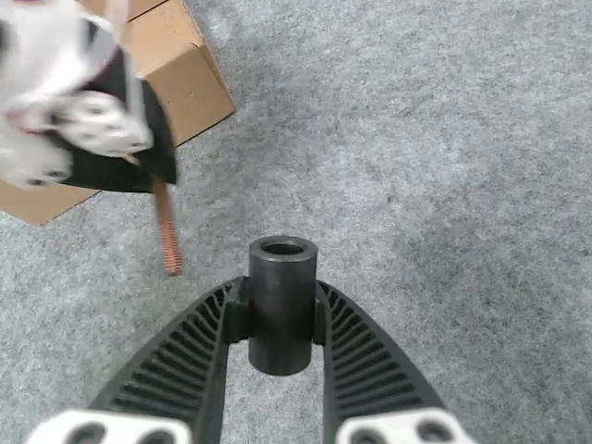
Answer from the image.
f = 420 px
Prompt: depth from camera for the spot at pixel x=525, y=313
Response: 21.8 cm.

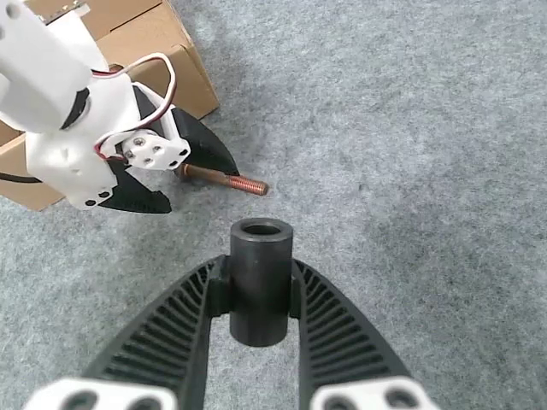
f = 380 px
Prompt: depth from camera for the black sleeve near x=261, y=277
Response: 11.1 cm.

